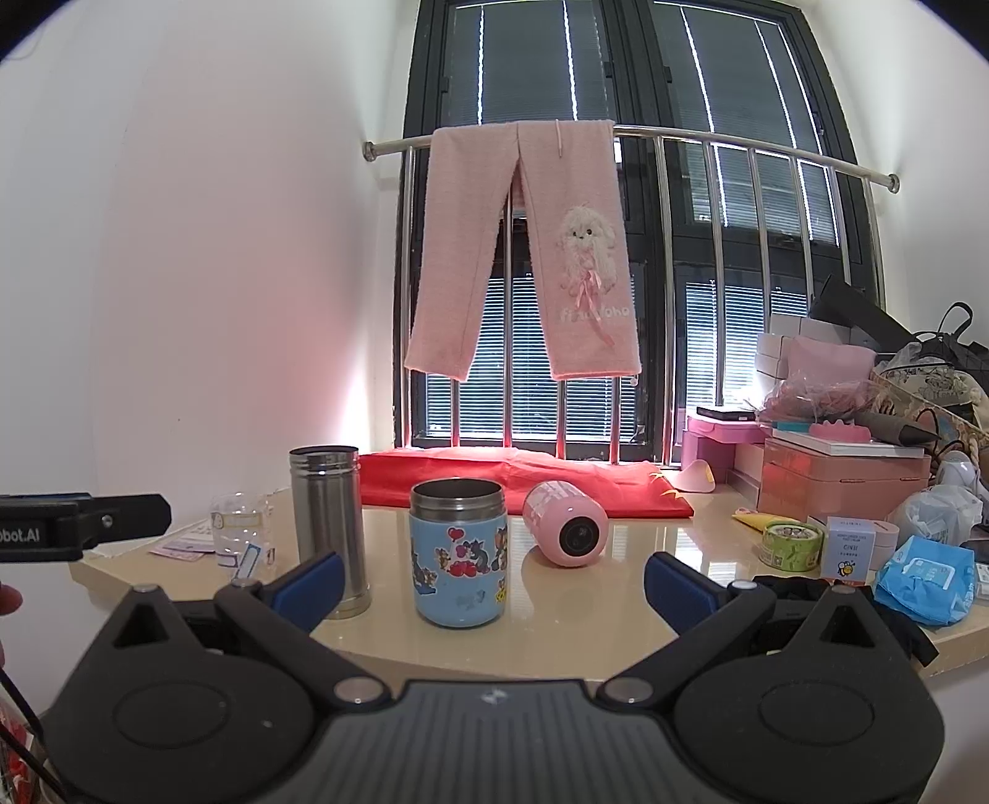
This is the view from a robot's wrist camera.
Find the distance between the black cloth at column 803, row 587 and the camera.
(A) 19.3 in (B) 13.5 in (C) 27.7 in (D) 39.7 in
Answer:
(B) 13.5 in
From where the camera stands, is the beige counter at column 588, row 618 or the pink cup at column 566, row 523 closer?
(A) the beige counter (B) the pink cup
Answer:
(A) the beige counter
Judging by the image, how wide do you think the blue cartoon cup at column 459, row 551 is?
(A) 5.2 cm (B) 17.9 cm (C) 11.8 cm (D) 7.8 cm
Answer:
(D) 7.8 cm
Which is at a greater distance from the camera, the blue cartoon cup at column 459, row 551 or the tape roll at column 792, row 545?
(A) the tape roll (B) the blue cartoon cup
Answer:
(A) the tape roll
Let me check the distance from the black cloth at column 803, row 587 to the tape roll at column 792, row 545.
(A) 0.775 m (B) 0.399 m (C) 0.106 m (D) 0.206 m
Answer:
(C) 0.106 m
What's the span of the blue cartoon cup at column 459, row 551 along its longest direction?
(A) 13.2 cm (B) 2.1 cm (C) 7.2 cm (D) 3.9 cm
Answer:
(A) 13.2 cm
